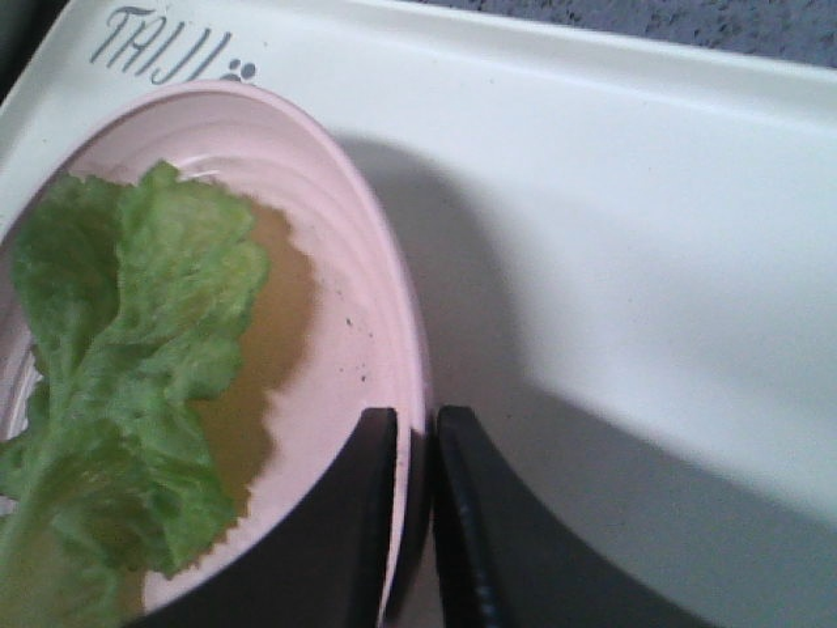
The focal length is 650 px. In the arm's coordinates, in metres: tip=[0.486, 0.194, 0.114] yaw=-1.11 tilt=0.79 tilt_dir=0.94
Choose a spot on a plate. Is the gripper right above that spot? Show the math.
Plate: pixel (332, 346)
Spot straight below the gripper: (419, 457)
Error right in the picture ≈ -0.036 m
Error up in the picture ≈ 0.030 m
Picture right, in the arm's axes = (cos(yaw), sin(yaw)) = (cos(-1.11), sin(-1.11)) = (0.445, -0.896)
Picture up, in the arm's axes = (-sin(yaw), cos(yaw)) = (0.896, 0.445)
Move = error right · picture right + error up · picture up = -0.036 · (0.445, -0.896) + 0.030 · (0.896, 0.445) = (0.011, 0.046) m
New position = tip + move = (0.486, 0.194) + (0.011, 0.046) = (0.497, 0.240) m
Distance to move = √(0.011² + 0.046²) = 0.047 m
Lined up (within 0.02 m)? 0.047 ≥ 0.02, so no
